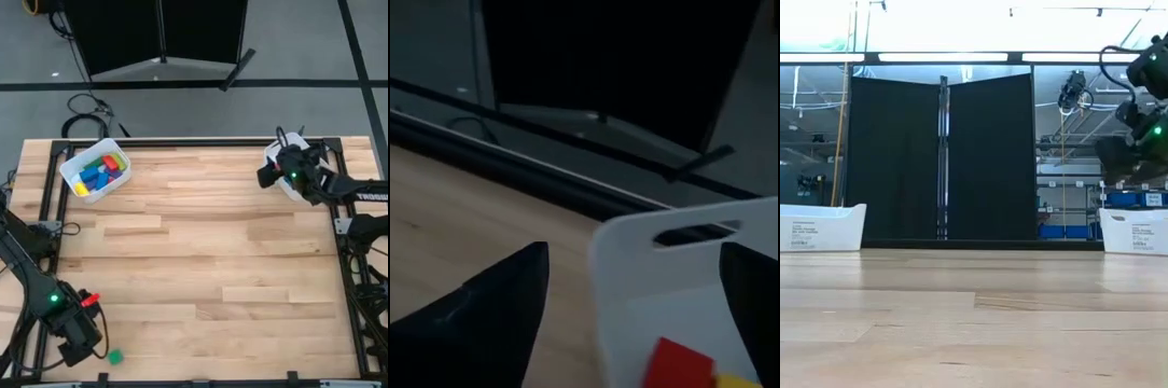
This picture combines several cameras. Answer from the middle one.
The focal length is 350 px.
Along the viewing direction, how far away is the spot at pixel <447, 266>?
Roughly 243 mm.

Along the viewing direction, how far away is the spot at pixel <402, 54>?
Roughly 2129 mm.

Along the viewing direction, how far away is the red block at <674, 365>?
Roughly 169 mm.

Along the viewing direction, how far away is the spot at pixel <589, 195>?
Roughly 278 mm.

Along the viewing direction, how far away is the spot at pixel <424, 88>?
Roughly 1891 mm.

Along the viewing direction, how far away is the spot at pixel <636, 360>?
Roughly 201 mm.

